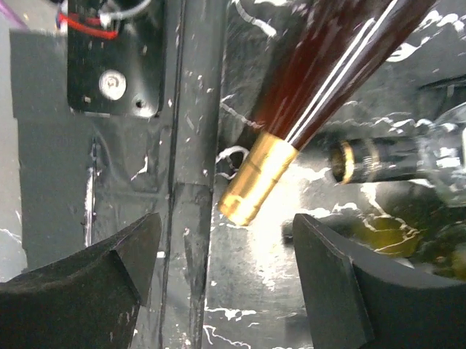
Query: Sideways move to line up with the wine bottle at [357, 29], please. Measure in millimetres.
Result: Lining my fingers up with the wine bottle at [357, 29] takes a sideways move of 78 mm right.
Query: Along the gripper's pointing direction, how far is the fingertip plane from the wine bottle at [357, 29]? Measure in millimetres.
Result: In the pointing direction, the distance still to close between the jaws and the wine bottle at [357, 29] is 102 mm.
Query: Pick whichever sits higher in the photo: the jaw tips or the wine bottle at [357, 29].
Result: The wine bottle at [357, 29] is higher in the photo.
